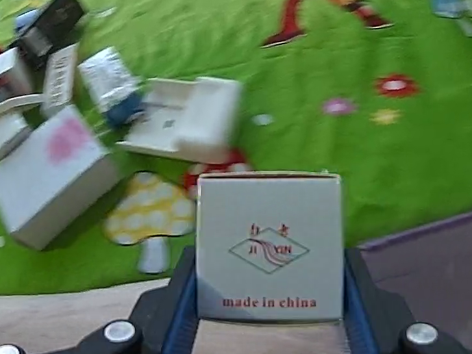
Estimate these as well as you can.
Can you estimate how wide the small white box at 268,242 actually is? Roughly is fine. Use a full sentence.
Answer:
Width-wise, the small white box at 268,242 comes in at 4 centimetres.
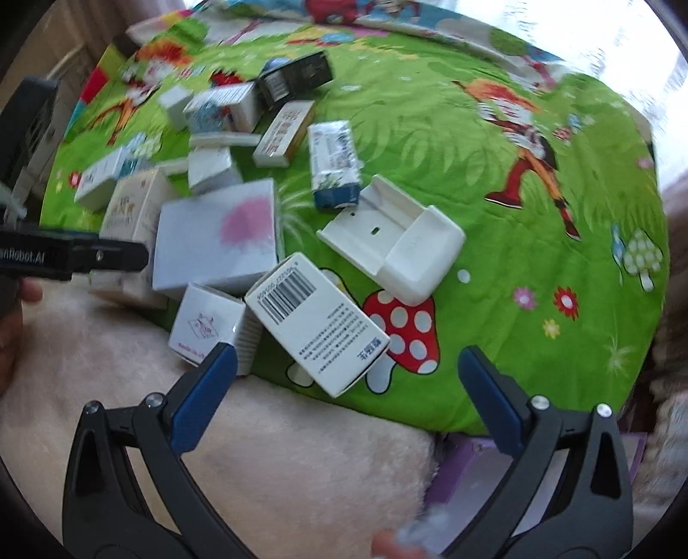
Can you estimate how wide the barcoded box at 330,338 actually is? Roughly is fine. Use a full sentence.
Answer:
Width-wise, the barcoded box at 330,338 comes in at 4 centimetres.
